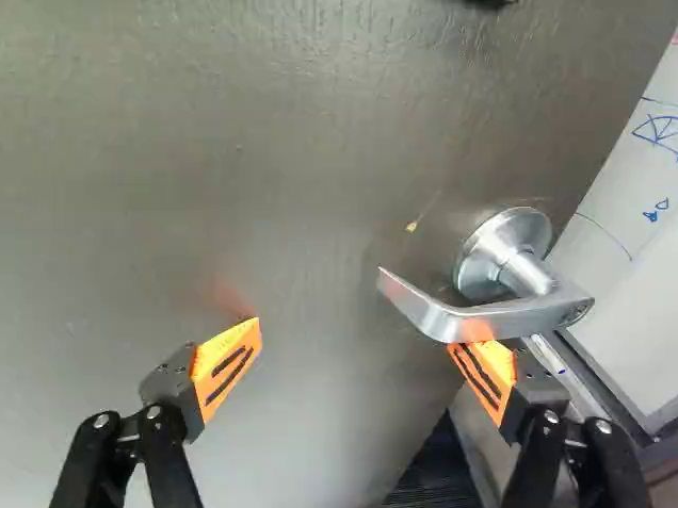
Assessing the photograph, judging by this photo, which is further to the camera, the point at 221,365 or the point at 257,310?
the point at 257,310

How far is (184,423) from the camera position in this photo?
0.360ft

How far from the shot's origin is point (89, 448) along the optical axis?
88mm

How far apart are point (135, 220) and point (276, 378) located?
216 millimetres

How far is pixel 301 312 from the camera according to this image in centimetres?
27.5

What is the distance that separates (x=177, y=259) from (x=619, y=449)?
0.286m

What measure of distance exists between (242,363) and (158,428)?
0.231 ft

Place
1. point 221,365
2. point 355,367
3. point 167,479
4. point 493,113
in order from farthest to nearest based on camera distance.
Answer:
point 355,367
point 493,113
point 221,365
point 167,479

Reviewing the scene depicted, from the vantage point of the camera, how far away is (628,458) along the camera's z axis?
78mm

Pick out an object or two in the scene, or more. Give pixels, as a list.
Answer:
- metal lever handle (439, 318)
- whiteboard (610, 211)

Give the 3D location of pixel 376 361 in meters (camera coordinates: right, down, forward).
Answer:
(0.049, 0.139, 0.320)

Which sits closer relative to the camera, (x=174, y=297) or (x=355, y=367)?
(x=174, y=297)

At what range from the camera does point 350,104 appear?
19.1 centimetres

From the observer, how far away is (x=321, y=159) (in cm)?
20.6

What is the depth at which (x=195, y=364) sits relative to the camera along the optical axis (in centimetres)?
12.7

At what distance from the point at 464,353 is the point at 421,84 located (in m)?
0.192

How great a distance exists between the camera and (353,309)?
284 mm

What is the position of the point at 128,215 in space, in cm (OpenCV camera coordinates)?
(-15.8, -2.9, 19.7)
